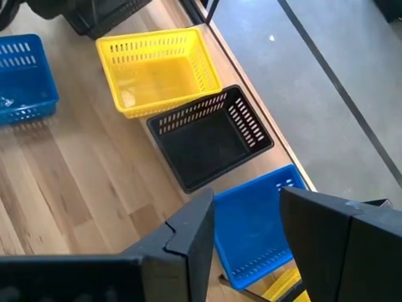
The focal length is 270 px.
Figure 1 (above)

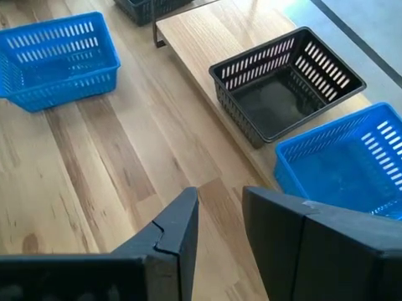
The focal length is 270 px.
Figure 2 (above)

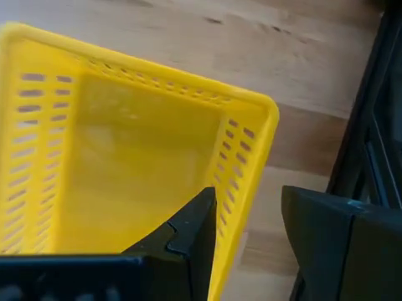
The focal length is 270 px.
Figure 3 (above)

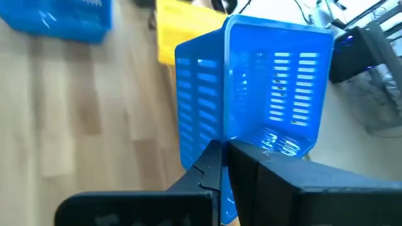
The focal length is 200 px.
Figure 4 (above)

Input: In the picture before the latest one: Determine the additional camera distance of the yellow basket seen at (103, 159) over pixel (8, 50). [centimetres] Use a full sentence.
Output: The yellow basket seen at (103, 159) is farther from the camera than pixel (8, 50) by 7.4 cm.
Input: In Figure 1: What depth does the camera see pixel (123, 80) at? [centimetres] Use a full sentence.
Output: Pixel (123, 80) sits 47.5 cm from the camera.
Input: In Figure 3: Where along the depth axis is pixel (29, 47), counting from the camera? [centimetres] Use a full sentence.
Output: Along the camera's viewing axis, pixel (29, 47) is 11.8 cm out.
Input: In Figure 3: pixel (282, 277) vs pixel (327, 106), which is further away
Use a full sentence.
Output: Of pixel (282, 277) and pixel (327, 106), the one farther from the camera is pixel (282, 277).
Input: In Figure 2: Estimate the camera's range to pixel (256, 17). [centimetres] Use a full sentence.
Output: Relative to the camera, pixel (256, 17) sits at a depth of 43.3 cm.
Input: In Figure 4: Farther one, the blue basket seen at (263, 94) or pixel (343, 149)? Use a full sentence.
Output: Looking at the blue basket seen at (263, 94) and pixel (343, 149), the one further back is pixel (343, 149).
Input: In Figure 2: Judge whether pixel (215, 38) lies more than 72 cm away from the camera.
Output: no
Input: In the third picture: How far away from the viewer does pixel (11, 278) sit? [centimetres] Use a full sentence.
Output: By my estimate, pixel (11, 278) is 3.6 cm from the camera.
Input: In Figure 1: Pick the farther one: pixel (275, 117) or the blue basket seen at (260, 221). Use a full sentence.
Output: Between the blue basket seen at (260, 221) and pixel (275, 117), the one that lies farther from the camera is pixel (275, 117).
